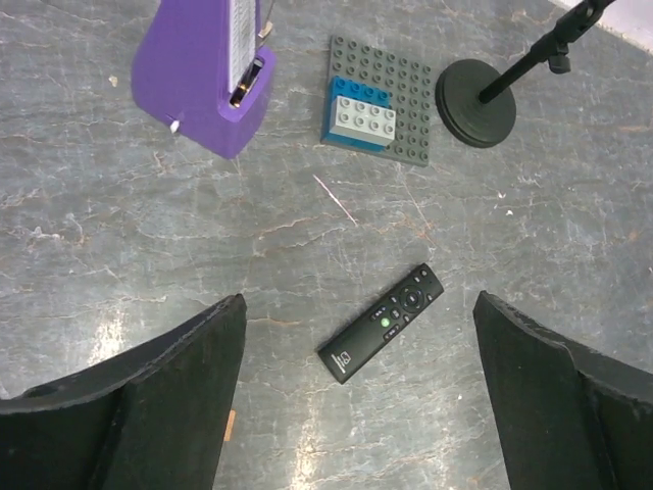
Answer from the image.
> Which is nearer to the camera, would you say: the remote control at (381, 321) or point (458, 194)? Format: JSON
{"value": "remote control at (381, 321)"}
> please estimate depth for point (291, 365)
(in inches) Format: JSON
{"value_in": 16.5}
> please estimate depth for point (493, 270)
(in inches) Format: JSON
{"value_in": 20.2}
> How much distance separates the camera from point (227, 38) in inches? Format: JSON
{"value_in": 12.1}
